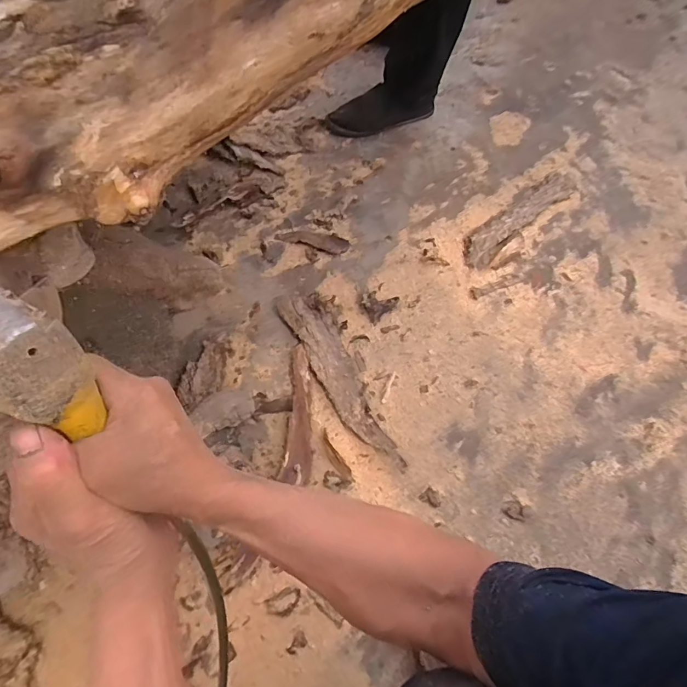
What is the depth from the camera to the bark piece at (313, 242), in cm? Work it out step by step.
Edge pixels: (279, 234), (345, 252)
Real size across the line of sight: about 14.7 cm
Size in the image = sqrt((345 - 279)^2 + (252 - 234)^2) = 68 px
Focal length: about 430 px
Distance = focal length * real size / size in the image = 430 * 14.7 / 68 = 93.0 cm
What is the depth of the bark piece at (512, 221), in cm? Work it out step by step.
Edge pixels: (465, 263), (568, 175)
Real size across the line of sight: about 29.9 cm
Size in the image = sqrt((568 - 465)^2 + (263 - 175)^2) = 135 px
Distance = focal length * real size / size in the image = 430 * 29.9 / 135 = 95.2 cm
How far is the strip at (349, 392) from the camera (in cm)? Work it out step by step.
Edge pixels: (298, 295), (399, 465)
Real size across the line of sight: about 35.8 cm
Size in the image = sqrt((399 - 298)^2 + (465 - 295)^2) = 198 px
Distance = focal length * real size / size in the image = 430 * 35.8 / 198 = 77.7 cm
